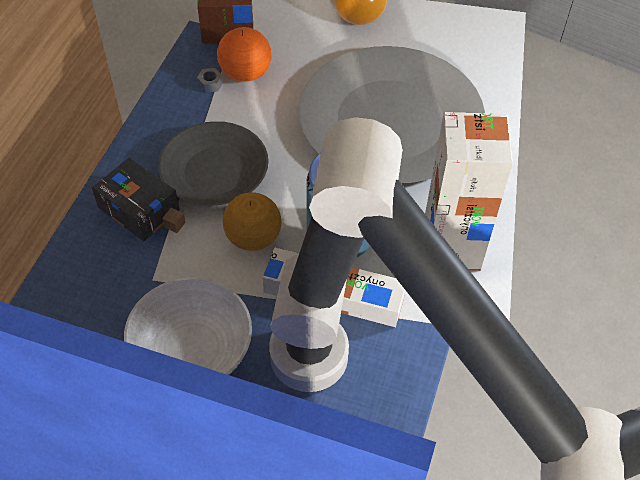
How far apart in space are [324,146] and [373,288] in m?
0.336

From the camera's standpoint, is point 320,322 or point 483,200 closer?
point 320,322

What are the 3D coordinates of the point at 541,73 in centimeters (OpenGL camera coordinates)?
(58.9, 44.3, -234.1)

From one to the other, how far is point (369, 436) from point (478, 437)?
1267 mm

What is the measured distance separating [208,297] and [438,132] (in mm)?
416

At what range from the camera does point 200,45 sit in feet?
4.414

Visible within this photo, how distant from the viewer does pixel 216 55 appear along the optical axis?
1.333m

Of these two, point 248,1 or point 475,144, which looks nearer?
point 475,144

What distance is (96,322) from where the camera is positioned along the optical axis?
1.066 meters

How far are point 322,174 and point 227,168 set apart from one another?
0.488 metres

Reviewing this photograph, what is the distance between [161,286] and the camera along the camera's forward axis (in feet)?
3.429

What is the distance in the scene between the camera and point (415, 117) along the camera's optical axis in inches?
49.56

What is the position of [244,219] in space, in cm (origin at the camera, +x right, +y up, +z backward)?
(-9.2, 2.5, -107.7)

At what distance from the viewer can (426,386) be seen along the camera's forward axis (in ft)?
3.355

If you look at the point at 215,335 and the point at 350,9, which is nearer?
the point at 215,335

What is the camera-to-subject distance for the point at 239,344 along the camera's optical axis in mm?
1030

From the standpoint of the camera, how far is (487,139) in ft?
3.147
